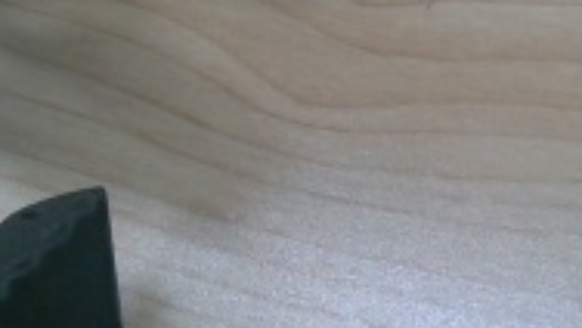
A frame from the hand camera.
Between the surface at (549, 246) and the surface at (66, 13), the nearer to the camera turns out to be the surface at (549, 246).
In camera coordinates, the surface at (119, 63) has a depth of 12.7 centimetres.
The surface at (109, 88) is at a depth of 12.5 centimetres.
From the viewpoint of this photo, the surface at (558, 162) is 11.1 centimetres away.
